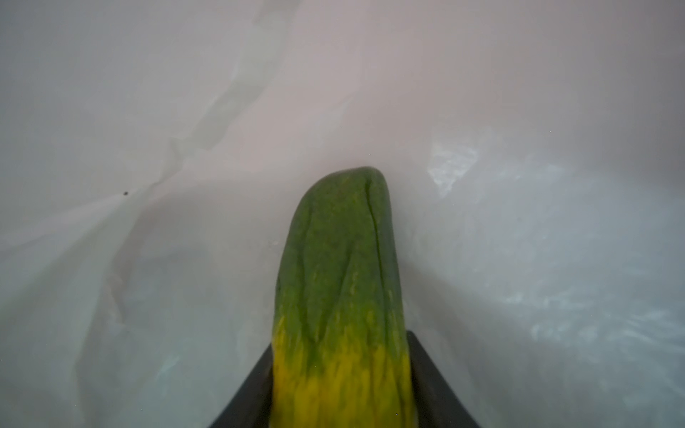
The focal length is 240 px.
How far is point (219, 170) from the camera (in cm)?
16.0
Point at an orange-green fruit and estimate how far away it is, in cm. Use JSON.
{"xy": [339, 341], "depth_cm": 6.6}
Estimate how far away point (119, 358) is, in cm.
12.7
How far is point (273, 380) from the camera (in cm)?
6.9
